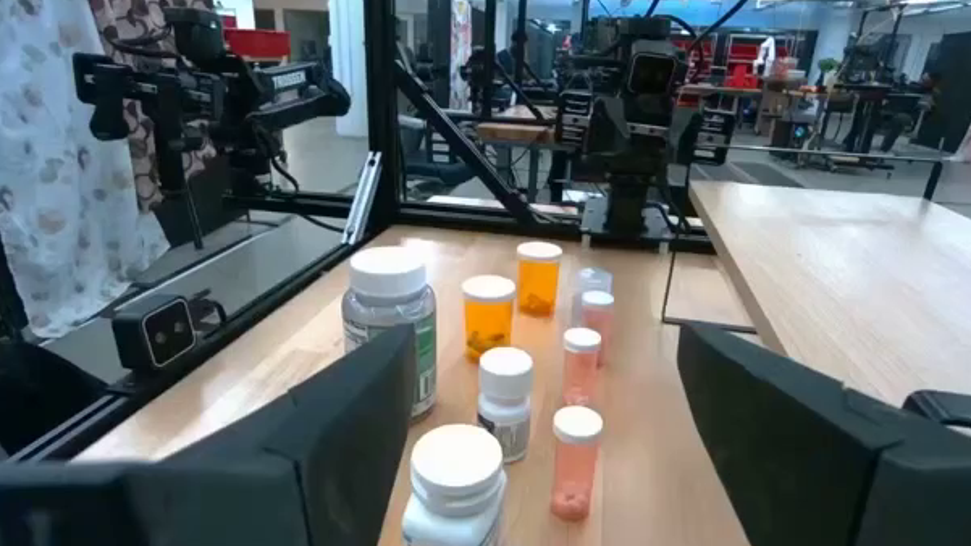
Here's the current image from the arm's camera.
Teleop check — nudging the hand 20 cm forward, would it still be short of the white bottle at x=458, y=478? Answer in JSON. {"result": false}
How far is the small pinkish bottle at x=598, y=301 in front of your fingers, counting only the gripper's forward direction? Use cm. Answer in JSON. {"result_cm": 29.0}
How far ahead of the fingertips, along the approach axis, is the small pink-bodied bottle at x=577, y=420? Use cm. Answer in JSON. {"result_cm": 13.2}
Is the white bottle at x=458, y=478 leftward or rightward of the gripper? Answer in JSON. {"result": "left"}
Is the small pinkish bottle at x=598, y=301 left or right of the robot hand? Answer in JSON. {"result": "right"}
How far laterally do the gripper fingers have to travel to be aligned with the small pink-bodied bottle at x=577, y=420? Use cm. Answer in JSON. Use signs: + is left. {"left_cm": -2.5}
